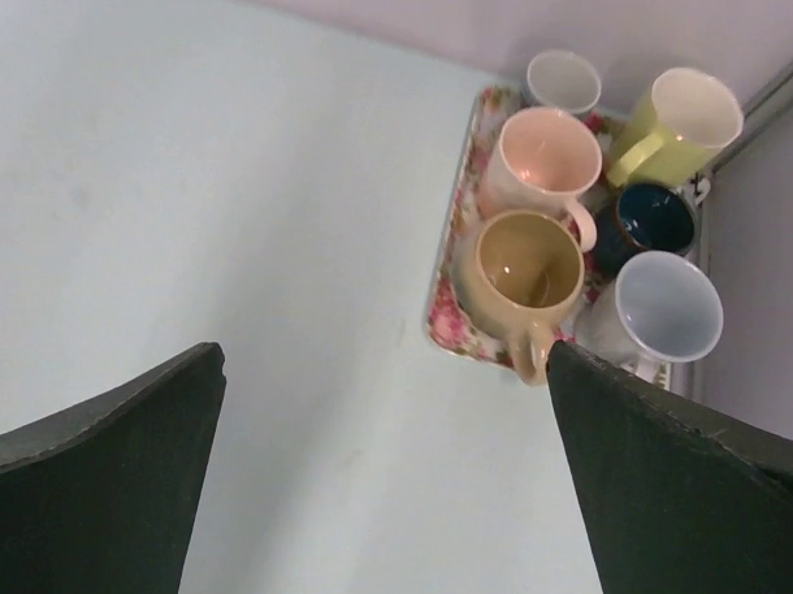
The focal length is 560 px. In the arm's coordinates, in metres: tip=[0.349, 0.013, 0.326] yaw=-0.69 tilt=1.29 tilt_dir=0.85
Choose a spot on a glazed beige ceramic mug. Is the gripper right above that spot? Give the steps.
Glazed beige ceramic mug: pixel (519, 269)
Going straight down, the gripper lands at: (338, 467)
Offset right in the picture ≈ 0.142 m
Offset up in the picture ≈ 0.156 m
Picture right, in the arm's axes = (cos(yaw), sin(yaw)) = (cos(-0.69), sin(-0.69)) = (0.771, -0.637)
Picture up, in the arm's axes = (-sin(yaw), cos(yaw)) = (0.637, 0.771)
Move = offset right * picture right + offset up * picture up = 0.142 * (0.771, -0.637) + 0.156 * (0.637, 0.771) = (0.209, 0.030) m
New position = tip + move = (0.349, 0.013) + (0.209, 0.030) = (0.558, 0.043) m
Length of the move = sqrt(0.209^2 + 0.030^2) = 0.211 m
Lined up (within 0.02 m)? 0.211 >= 0.02, so no
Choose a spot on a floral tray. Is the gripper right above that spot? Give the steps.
Floral tray: pixel (450, 330)
Going straight down, the gripper lands at: (338, 467)
Offset right in the picture ≈ 0.092 m
Offset up in the picture ≈ 0.115 m
Picture right, in the arm's axes = (cos(yaw), sin(yaw)) = (cos(-0.69), sin(-0.69)) = (0.771, -0.637)
Picture up, in the arm's axes = (-sin(yaw), cos(yaw)) = (0.637, 0.771)
Move = offset right * picture right + offset up * picture up = 0.092 * (0.771, -0.637) + 0.115 * (0.637, 0.771) = (0.144, 0.030) m
New position = tip + move = (0.349, 0.013) + (0.144, 0.030) = (0.493, 0.043) m
Length of the move = sqrt(0.144^2 + 0.030^2) = 0.147 m
Lined up (within 0.02 m)? 0.147 >= 0.02, so no
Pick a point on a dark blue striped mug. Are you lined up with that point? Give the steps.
Dark blue striped mug: pixel (645, 221)
Going straight down, the gripper lands at: (338, 467)
Offset right in the picture ≈ 0.268 m
Offset up in the picture ≈ 0.214 m
Picture right, in the arm's axes = (cos(yaw), sin(yaw)) = (cos(-0.69), sin(-0.69)) = (0.771, -0.637)
Picture up, in the arm's axes = (-sin(yaw), cos(yaw)) = (0.637, 0.771)
Move = offset right * picture right + offset up * picture up = 0.268 * (0.771, -0.637) + 0.214 * (0.637, 0.771) = (0.343, -0.006) m
New position = tip + move = (0.349, 0.013) + (0.343, -0.006) = (0.692, 0.007) m
Length of the move = sqrt(0.343^2 + (-0.006)^2) = 0.343 m
Lined up (within 0.02 m)? 0.343 >= 0.02, so no
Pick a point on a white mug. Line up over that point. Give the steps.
White mug: pixel (560, 74)
Going straight down, the gripper lands at: (338, 467)
Offset right in the picture ≈ 0.186 m
Offset up in the picture ≈ 0.339 m
Picture right, in the arm's axes = (cos(yaw), sin(yaw)) = (cos(-0.69), sin(-0.69)) = (0.771, -0.637)
Picture up, in the arm's axes = (-sin(yaw), cos(yaw)) = (0.637, 0.771)
Move = offset right * picture right + offset up * picture up = 0.186 * (0.771, -0.637) + 0.339 * (0.637, 0.771) = (0.359, 0.143) m
New position = tip + move = (0.349, 0.013) + (0.359, 0.143) = (0.708, 0.156) m
Length of the move = sqrt(0.359^2 + 0.143^2) = 0.386 m
Lined up to begin with (within 0.02 m)? 0.386 >= 0.02, so no
